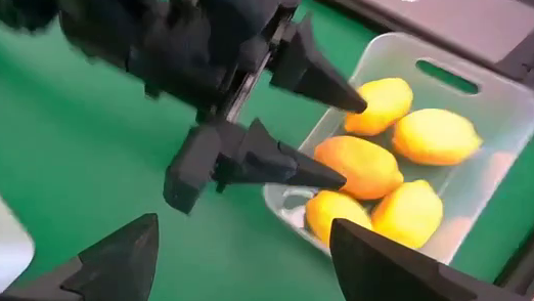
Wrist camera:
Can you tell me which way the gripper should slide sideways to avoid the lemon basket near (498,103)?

Left

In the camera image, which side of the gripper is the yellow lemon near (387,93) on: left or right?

Right

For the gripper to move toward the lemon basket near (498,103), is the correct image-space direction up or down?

Up

